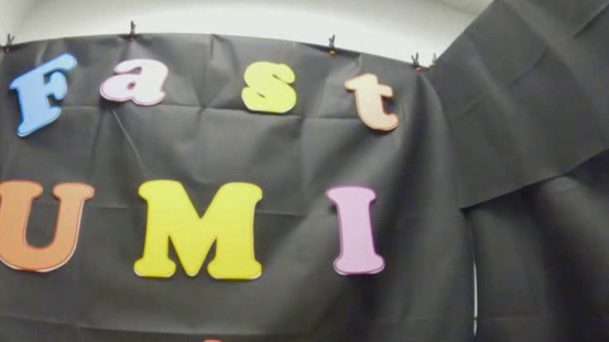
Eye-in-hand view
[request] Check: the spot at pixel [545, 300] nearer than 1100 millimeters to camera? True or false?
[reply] true
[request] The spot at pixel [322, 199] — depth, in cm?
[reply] 110.8
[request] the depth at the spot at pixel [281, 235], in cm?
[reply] 101.5
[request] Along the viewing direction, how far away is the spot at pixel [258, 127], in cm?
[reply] 116.6
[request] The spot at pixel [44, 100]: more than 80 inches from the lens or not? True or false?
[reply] false
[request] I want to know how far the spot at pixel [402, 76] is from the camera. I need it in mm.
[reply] 1449
